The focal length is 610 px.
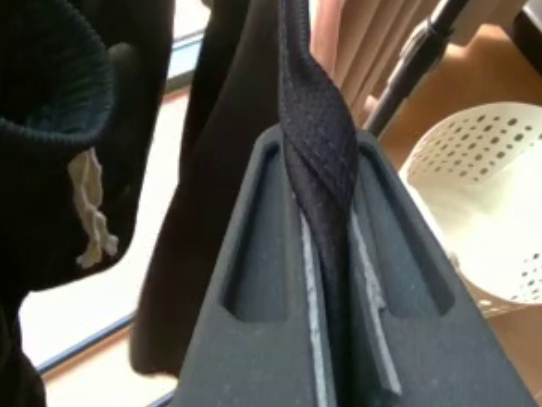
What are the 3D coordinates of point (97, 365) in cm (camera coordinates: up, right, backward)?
(-31.0, -33.3, -116.7)

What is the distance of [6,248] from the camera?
0.268 meters

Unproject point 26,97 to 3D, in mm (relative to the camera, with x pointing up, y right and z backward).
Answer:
(45, -104, -252)

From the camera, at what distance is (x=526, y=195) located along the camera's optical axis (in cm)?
130.9

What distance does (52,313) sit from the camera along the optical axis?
1.189 metres

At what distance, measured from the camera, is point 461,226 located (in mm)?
1374

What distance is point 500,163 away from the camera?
4.256 feet

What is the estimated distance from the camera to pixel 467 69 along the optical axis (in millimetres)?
1633

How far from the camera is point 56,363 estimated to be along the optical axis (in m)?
1.150

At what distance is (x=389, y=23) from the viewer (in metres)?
1.088

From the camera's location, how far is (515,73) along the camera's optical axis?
165.3cm

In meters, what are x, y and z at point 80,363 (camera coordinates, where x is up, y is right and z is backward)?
(-0.306, -0.365, -1.164)
